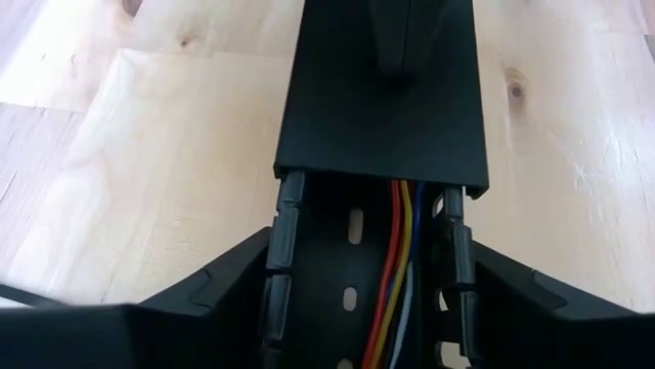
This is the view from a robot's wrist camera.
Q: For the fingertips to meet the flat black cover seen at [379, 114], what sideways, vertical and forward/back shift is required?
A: 0.2 cm to the right, 4.4 cm up, 1.2 cm back
